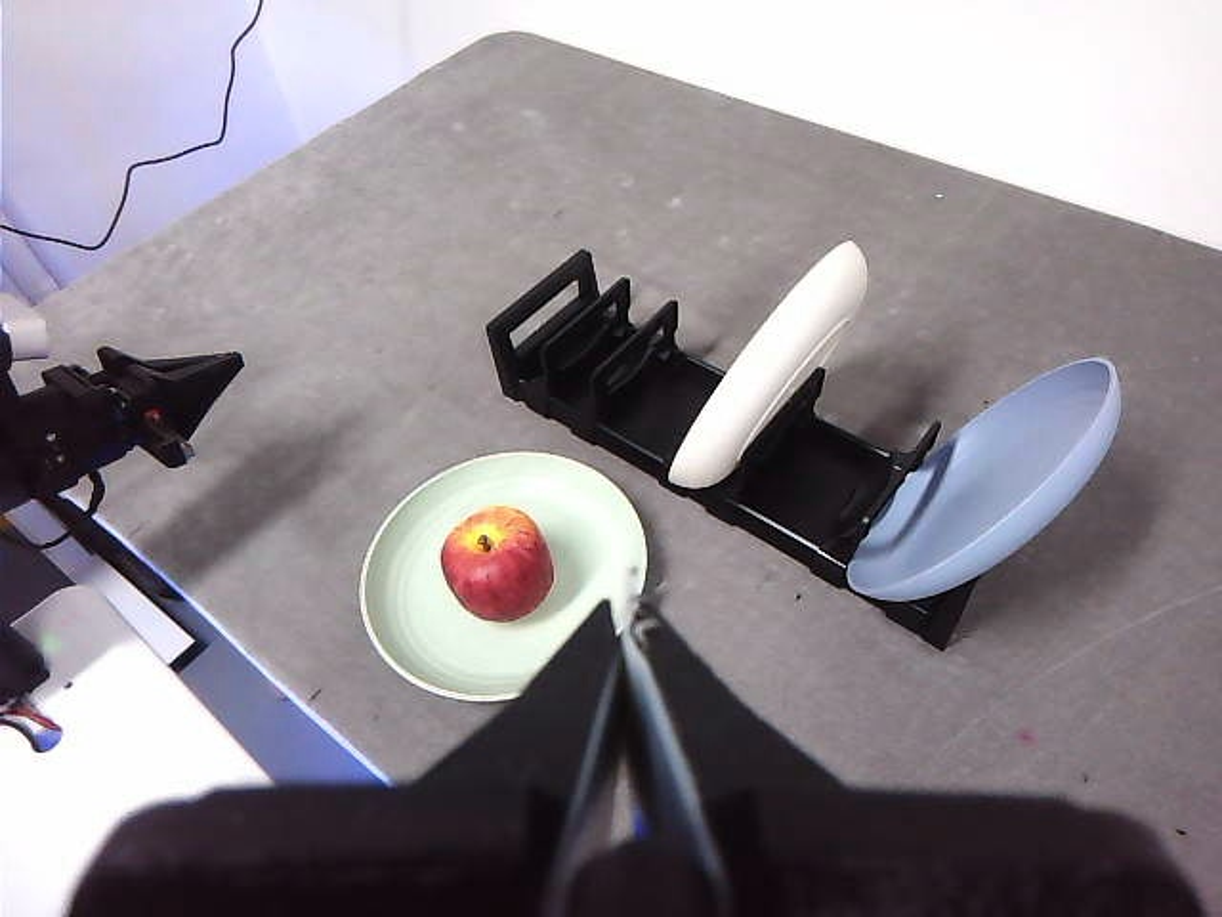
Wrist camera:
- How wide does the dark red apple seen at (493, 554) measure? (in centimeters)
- 6.6cm
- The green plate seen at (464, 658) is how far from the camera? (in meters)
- Roughly 0.572m.
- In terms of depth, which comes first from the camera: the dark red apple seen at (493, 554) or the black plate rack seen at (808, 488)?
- It looks like the dark red apple is nearer.
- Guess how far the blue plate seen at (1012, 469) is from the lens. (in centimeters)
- I'd estimate 54.5cm.
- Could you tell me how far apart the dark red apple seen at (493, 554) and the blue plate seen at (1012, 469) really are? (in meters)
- My estimate is 0.333m.
